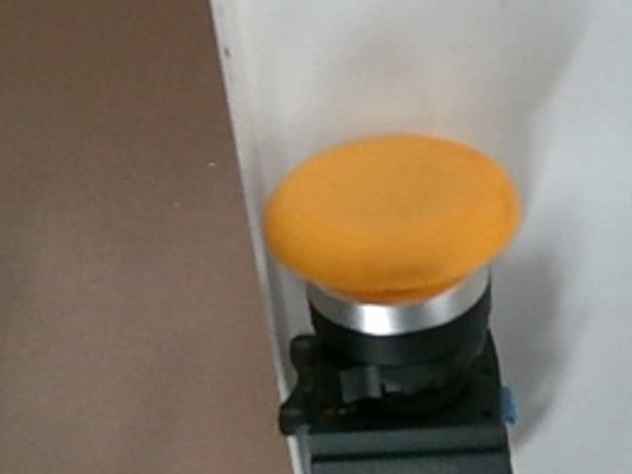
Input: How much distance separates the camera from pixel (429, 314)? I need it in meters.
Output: 0.237 metres.
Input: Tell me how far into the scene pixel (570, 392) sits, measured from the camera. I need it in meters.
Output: 0.283 metres.
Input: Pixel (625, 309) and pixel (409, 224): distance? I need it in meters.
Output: 0.080 metres.
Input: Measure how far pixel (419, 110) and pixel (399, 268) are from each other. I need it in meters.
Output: 0.047 metres.
